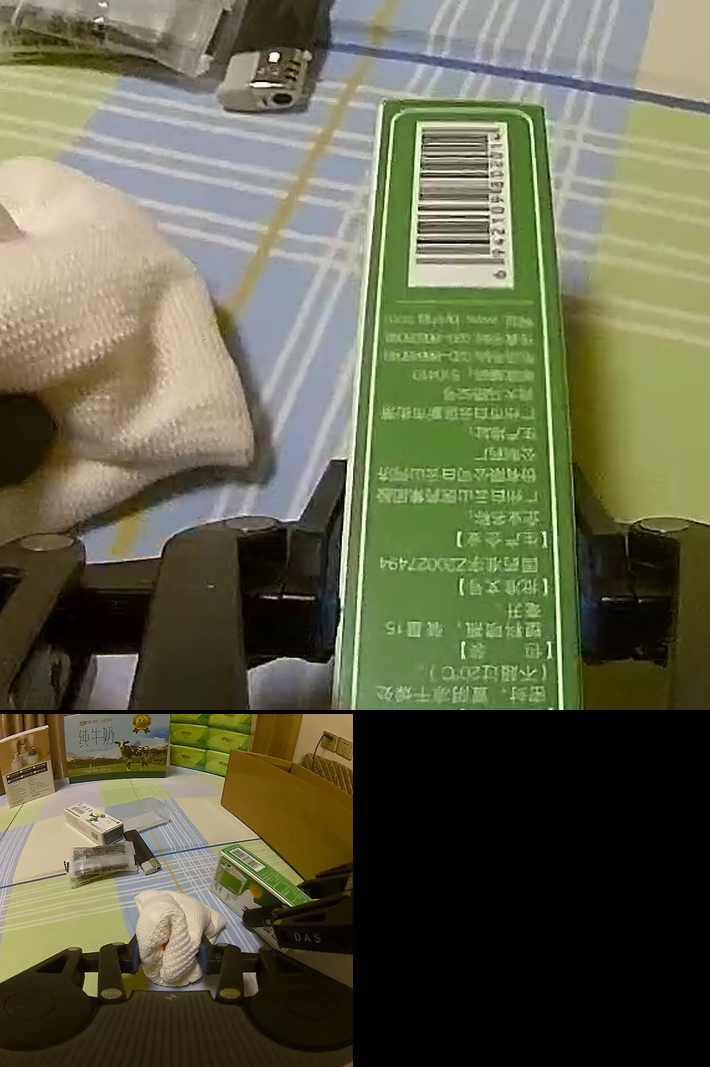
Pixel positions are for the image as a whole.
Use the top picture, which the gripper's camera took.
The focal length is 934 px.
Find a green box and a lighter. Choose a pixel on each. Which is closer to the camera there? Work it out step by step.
Green box: at (460, 385), depth ~ 11.6 cm
Lighter: at (284, 3), depth ~ 26.0 cm
Compare the depths: 11.6 < 26.0
Closer to the camera: green box
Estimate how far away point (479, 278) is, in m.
0.128
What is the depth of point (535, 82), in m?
0.250
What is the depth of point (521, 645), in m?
0.094
